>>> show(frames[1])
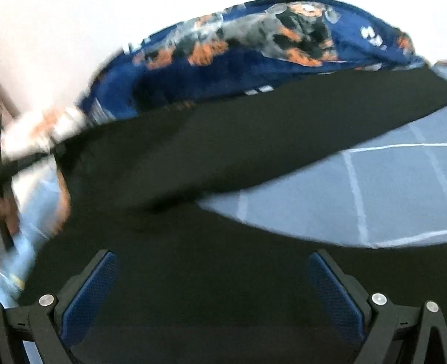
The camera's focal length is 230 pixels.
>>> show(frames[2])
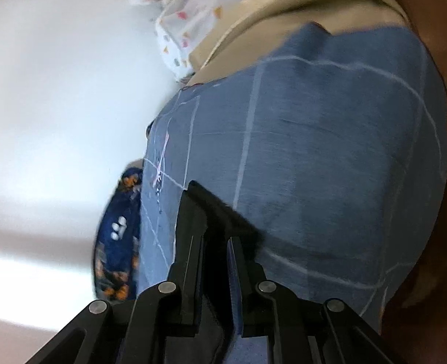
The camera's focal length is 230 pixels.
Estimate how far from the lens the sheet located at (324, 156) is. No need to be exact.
The range from the camera to the sheet located at (324, 156) is 105 mm.
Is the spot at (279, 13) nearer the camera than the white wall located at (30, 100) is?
yep
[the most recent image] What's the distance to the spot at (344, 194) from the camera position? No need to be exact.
The estimated depth of the spot at (344, 194) from the camera is 97 mm.
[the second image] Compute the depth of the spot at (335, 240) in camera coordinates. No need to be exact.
From where the picture was taken, the spot at (335, 240) is about 97 mm away.
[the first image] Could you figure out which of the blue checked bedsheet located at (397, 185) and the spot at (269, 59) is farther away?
Of the blue checked bedsheet located at (397, 185) and the spot at (269, 59), the camera is farther from the spot at (269, 59).
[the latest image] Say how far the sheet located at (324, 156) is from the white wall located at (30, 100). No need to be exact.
Measured in 3D, the distance from the sheet located at (324, 156) to the white wall located at (30, 100) is 860 mm.
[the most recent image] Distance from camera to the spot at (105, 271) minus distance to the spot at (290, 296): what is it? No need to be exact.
The depth gap between the spot at (290, 296) and the farther spot at (105, 271) is 514 mm.
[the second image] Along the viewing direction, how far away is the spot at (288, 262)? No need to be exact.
The image puts the spot at (288, 262) at a depth of 116 mm.
